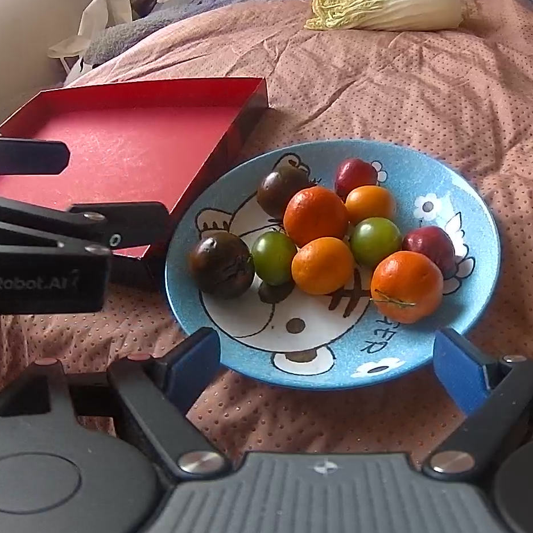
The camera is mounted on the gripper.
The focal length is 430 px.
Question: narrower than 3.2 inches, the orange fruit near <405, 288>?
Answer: yes

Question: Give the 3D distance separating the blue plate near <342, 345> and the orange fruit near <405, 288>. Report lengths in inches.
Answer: 1.9 inches

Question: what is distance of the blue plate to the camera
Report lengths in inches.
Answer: 9.0 inches

